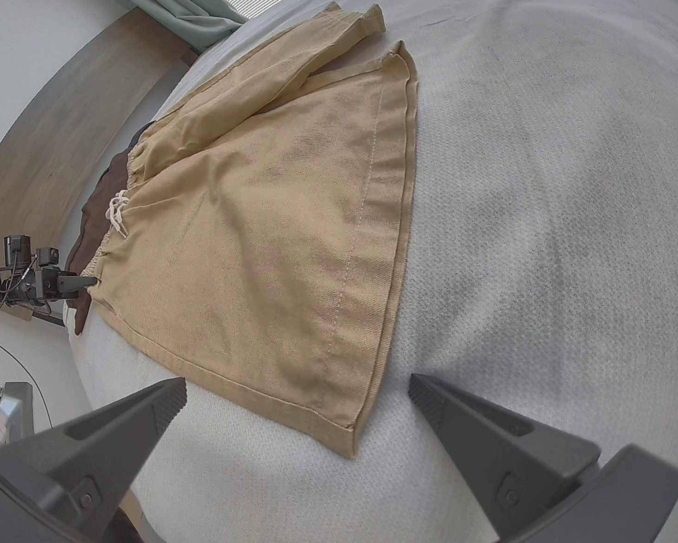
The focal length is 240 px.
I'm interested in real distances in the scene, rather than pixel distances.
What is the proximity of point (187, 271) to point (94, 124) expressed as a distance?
1.058 metres

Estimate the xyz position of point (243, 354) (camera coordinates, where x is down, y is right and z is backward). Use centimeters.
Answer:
(4.6, -5.0, -12.0)

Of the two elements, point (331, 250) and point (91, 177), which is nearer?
point (331, 250)

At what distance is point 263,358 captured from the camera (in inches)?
4.49

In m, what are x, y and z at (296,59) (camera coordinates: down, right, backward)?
(-0.191, -0.031, -0.170)

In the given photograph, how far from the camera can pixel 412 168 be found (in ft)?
0.362

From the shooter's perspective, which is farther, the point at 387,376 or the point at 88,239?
the point at 88,239

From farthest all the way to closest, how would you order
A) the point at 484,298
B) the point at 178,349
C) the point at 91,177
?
the point at 91,177, the point at 178,349, the point at 484,298

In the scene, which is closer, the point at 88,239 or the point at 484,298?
the point at 484,298

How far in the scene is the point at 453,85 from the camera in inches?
4.48

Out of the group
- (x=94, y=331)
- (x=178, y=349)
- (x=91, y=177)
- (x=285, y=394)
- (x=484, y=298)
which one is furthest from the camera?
(x=91, y=177)

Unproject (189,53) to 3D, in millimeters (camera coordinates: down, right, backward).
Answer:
(-1166, -738, -825)

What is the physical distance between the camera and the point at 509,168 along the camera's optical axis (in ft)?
0.291

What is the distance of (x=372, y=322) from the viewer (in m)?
0.096

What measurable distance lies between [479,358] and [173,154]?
0.342 meters

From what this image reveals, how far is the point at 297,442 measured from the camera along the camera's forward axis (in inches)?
3.55

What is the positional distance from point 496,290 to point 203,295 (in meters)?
0.164

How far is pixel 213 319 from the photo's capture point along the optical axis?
0.454ft

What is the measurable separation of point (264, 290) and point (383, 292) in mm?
64

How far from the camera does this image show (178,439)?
11.6 cm

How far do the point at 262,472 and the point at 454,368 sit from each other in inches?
3.75

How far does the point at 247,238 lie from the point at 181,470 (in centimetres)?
15.9

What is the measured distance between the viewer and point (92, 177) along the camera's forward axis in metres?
0.578
